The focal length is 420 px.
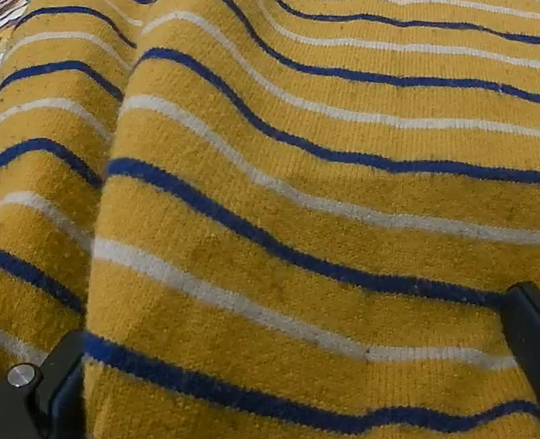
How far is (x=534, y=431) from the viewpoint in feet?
0.250

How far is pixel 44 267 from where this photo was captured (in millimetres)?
107

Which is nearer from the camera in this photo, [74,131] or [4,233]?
[4,233]

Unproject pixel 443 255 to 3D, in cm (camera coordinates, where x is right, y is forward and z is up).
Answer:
(4.7, 10.7, -1.1)

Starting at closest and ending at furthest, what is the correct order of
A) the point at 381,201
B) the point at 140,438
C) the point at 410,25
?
the point at 140,438
the point at 381,201
the point at 410,25

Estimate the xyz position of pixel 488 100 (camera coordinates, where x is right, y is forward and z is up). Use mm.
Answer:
(80, 132, 43)

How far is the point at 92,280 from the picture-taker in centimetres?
9.0

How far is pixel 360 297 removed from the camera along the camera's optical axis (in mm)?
105

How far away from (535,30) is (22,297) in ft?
0.741

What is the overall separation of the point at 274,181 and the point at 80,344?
0.069 meters

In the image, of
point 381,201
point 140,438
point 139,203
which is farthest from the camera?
point 381,201

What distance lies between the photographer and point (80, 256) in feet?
0.381

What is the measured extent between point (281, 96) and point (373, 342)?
88 millimetres

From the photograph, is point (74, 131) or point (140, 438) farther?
point (74, 131)

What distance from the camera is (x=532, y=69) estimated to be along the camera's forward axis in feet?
0.447

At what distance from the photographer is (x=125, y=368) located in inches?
3.11

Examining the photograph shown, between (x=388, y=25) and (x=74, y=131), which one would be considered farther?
(x=388, y=25)

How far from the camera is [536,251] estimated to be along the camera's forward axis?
0.101 m

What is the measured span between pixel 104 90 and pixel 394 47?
4.65 inches

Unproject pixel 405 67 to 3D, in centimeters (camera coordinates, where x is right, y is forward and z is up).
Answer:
(5.2, 14.8, 5.9)

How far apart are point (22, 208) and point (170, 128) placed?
5.3cm

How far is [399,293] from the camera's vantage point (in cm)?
10.4
